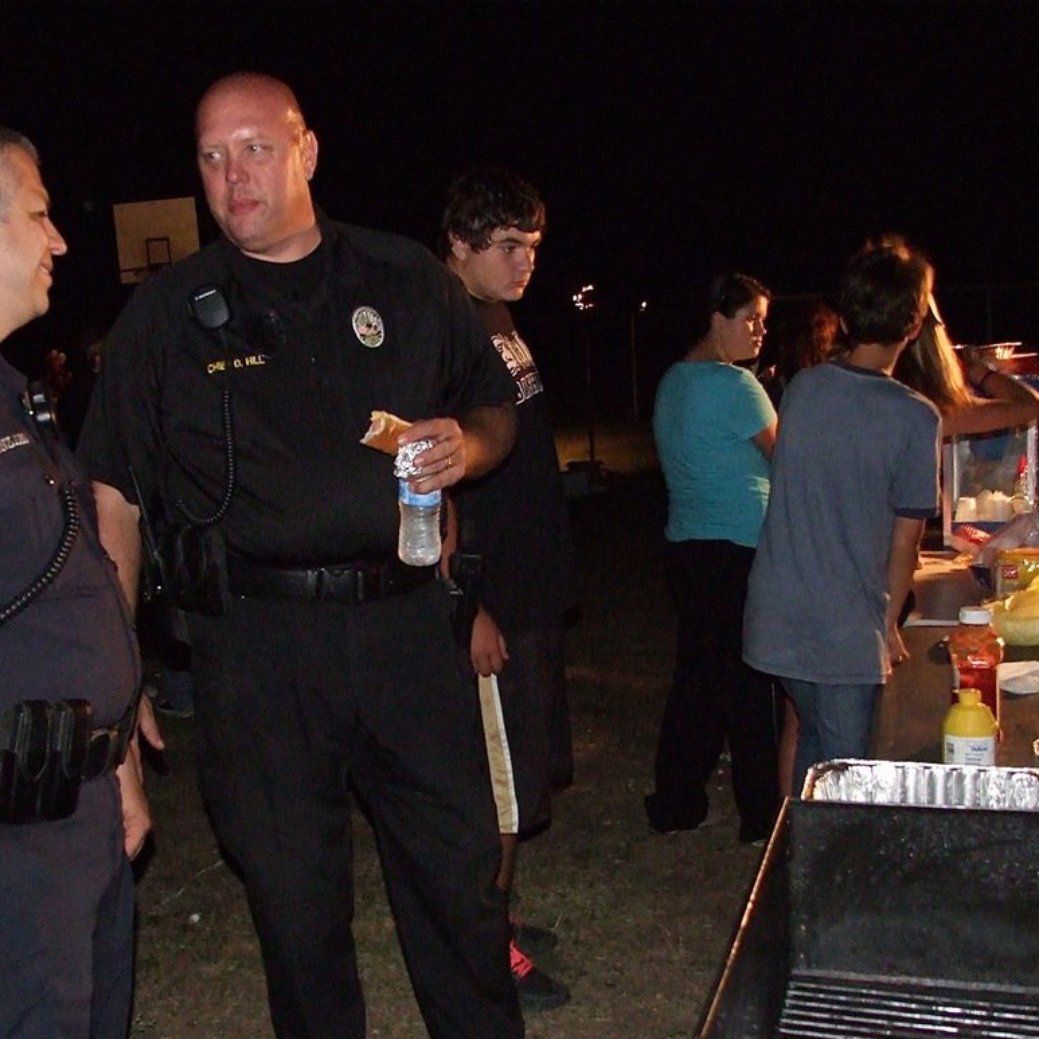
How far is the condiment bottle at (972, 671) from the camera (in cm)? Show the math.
Opposite edges: (962, 608), (1000, 729)
Actual size ≈ 32.7 cm
Size in pixels = √((1000 − 962)² + (729 − 608)²) = 127 px
Focal length ≈ 1460 px
Distance from the camera = focal length × actual size ÷ size in pixels = 1460 × 32.7 ÷ 127 = 375.9 cm
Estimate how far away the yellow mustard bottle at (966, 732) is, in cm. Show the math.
Opposite edges: (970, 687), (970, 766)
Actual size ≈ 17.4 cm
Size in pixels = 766 − 687 = 79 px
Distance from the camera = focal length × actual size ÷ size in pixels = 1460 × 17.4 ÷ 79 = 321.6 cm
